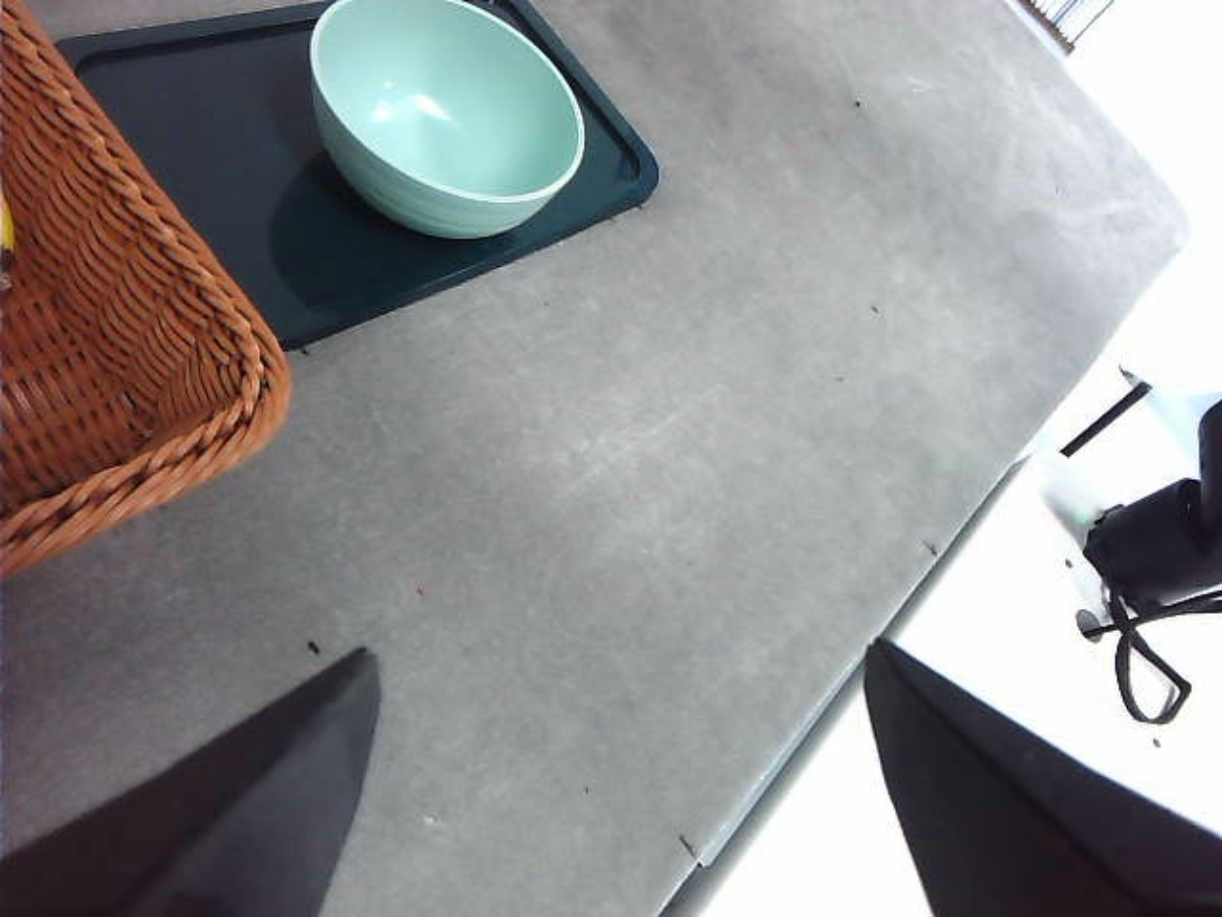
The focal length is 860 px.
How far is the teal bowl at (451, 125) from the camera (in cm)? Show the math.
Real size ≈ 12.0 cm
Edge pixels: (317, 119), (581, 119)
Apparent size = 581 − 317 = 264 px
Depth = focal length × real size ÷ apparent size = 860 × 12.0 ÷ 264 = 39.1 cm
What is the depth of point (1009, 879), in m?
0.09
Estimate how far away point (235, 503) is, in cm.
31.6
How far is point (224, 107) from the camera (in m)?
0.39
